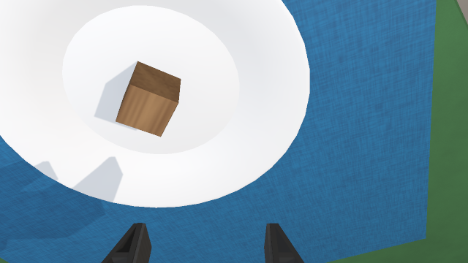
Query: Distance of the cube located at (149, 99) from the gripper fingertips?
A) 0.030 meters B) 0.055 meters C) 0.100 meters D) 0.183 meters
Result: C
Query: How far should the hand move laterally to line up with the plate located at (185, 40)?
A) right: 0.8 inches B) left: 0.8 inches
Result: B
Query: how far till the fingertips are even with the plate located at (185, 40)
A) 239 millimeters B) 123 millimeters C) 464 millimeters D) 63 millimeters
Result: B
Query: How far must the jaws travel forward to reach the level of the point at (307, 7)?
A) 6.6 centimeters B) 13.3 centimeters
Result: B
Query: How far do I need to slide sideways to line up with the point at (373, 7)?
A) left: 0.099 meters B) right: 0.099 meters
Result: B
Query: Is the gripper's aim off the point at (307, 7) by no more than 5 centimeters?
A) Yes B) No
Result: B
